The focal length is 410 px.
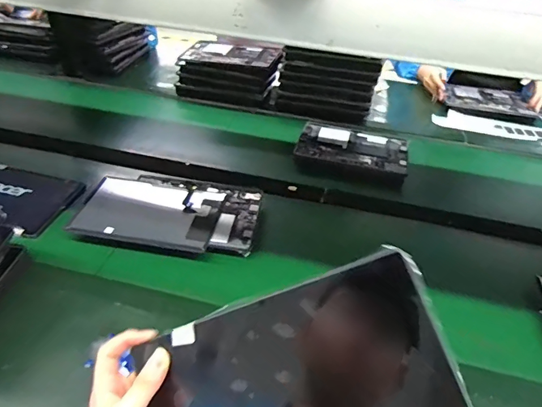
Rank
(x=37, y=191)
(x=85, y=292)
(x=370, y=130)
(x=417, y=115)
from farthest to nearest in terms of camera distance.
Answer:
(x=417, y=115) → (x=370, y=130) → (x=37, y=191) → (x=85, y=292)

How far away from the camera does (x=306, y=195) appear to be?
85.7 centimetres

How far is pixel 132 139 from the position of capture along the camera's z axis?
1076 millimetres

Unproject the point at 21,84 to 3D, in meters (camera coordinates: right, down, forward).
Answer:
(-0.772, -0.368, 1.284)

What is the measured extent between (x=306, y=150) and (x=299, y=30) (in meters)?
0.600

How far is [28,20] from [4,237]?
1075 mm

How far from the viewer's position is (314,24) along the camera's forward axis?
347 millimetres

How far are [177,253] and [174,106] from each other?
62.1 centimetres

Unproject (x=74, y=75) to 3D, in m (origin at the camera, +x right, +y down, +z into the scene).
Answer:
(-0.607, -0.396, 1.280)

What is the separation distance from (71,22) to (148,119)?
38.5 cm

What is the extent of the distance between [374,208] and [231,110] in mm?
556

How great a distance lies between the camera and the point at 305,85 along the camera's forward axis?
112.9 centimetres

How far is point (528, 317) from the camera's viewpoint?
62.3cm

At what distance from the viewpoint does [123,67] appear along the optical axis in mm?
1318

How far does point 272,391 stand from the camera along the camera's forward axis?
67.8cm

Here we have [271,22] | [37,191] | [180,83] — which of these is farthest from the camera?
[180,83]

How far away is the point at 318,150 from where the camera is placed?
958mm

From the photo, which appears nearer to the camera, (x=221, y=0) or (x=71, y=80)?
(x=221, y=0)

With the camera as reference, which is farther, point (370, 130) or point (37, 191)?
point (370, 130)

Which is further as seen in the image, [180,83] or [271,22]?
[180,83]

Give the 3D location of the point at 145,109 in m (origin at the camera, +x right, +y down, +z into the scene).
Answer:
(-0.362, -0.273, 1.200)

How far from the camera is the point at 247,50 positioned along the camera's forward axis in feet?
3.849

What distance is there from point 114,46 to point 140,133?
35.3 cm
